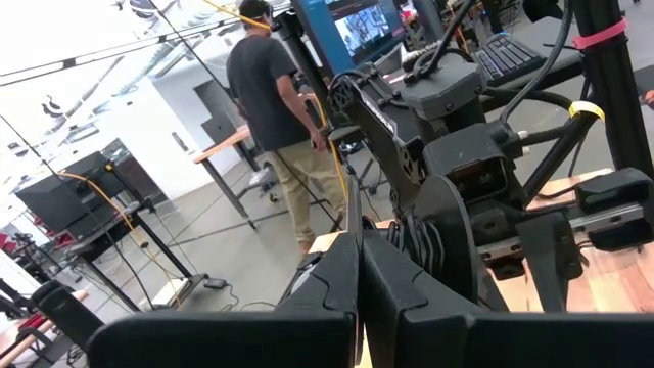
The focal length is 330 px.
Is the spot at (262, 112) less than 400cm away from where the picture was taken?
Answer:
yes
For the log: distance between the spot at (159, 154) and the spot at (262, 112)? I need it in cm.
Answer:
Looks like 425cm.
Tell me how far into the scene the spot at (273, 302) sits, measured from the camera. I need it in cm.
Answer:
Around 223cm.
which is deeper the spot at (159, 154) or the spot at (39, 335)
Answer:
The spot at (159, 154) is more distant.
